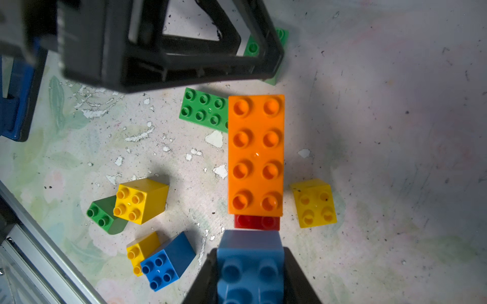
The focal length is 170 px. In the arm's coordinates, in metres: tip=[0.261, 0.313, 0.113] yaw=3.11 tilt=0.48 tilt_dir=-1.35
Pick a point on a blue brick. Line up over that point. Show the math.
Blue brick: at (250, 266)
Where the gripper would land: (247, 255)
Gap right in the picture ≈ 0.004 m
Gap up in the picture ≈ 0.003 m
Picture right, in the arm's axes = (cos(yaw), sin(yaw)) = (cos(3.11), sin(3.11)) = (-1.000, 0.032)
Picture up, in the arm's axes = (-sin(yaw), cos(yaw)) = (-0.032, -1.000)
Move = gap right × picture right + gap up × picture up = 0.004 × (-1.000, 0.032) + 0.003 × (-0.032, -1.000) = (-0.004, -0.003) m
Goal = tip + move = (0.261, 0.313) + (-0.004, -0.003) = (0.257, 0.310) m
Length of the move = √((-0.004)² + (-0.003)²) = 0.005 m
Lined up already (within 0.02 m)? 0.005 < 0.02, so yes
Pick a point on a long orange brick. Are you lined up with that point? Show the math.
Long orange brick: at (255, 155)
Where the gripper would land: (247, 255)
Gap right in the picture ≈ 0.004 m
Gap up in the picture ≈ 0.051 m
Picture right, in the arm's axes = (cos(yaw), sin(yaw)) = (cos(3.11), sin(3.11)) = (-1.000, 0.032)
Picture up, in the arm's axes = (-sin(yaw), cos(yaw)) = (-0.032, -1.000)
Move = gap right × picture right + gap up × picture up = 0.004 × (-1.000, 0.032) + 0.051 × (-0.032, -1.000) = (-0.006, -0.051) m
Goal = tip + move = (0.261, 0.313) + (-0.006, -0.051) = (0.255, 0.262) m
Length of the move = √((-0.006)² + (-0.051)²) = 0.051 m
Lined up (within 0.02 m)? 0.051 ≥ 0.02, so no
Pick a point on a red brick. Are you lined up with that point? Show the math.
Red brick: at (256, 222)
Where the gripper would land: (247, 255)
Gap right in the picture ≈ 0.005 m
Gap up in the picture ≈ 0.012 m
Picture right, in the arm's axes = (cos(yaw), sin(yaw)) = (cos(3.11), sin(3.11)) = (-1.000, 0.032)
Picture up, in the arm's axes = (-sin(yaw), cos(yaw)) = (-0.032, -1.000)
Move = gap right × picture right + gap up × picture up = 0.005 × (-1.000, 0.032) + 0.012 × (-0.032, -1.000) = (-0.005, -0.012) m
Goal = tip + move = (0.261, 0.313) + (-0.005, -0.012) = (0.256, 0.301) m
Length of the move = √((-0.005)² + (-0.012)²) = 0.013 m
Lined up (within 0.02 m)? 0.013 < 0.02, so yes
